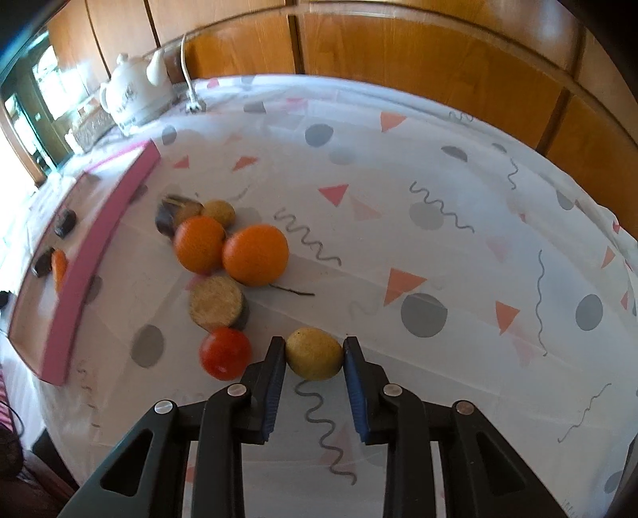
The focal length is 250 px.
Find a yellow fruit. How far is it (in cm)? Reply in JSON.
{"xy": [314, 353], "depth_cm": 10.9}
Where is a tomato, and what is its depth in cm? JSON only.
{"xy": [225, 352], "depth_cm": 11.8}
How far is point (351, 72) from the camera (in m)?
0.264
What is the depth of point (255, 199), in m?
0.200
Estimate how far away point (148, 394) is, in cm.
12.4
